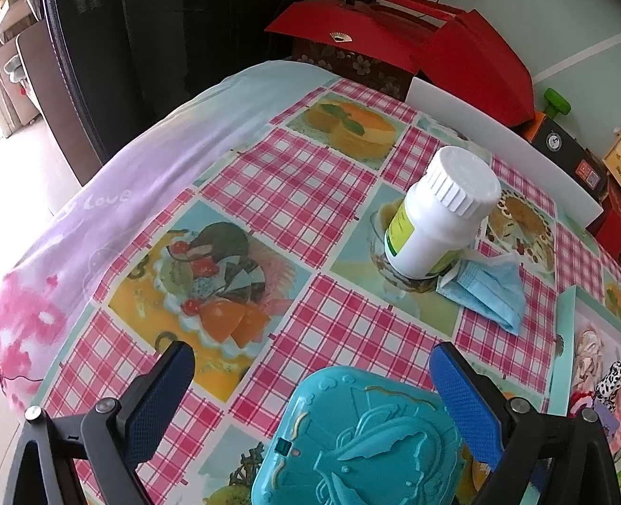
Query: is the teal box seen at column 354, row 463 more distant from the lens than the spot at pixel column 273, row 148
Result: No
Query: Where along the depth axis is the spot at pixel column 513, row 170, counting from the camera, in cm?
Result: About 33.2 centimetres
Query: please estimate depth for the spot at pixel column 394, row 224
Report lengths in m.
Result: About 0.212 metres
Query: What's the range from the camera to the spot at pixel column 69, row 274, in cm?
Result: About 18.3 centimetres
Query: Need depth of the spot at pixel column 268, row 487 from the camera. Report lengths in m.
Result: About 0.081 metres
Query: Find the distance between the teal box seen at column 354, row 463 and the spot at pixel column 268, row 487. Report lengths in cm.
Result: About 3.4 centimetres
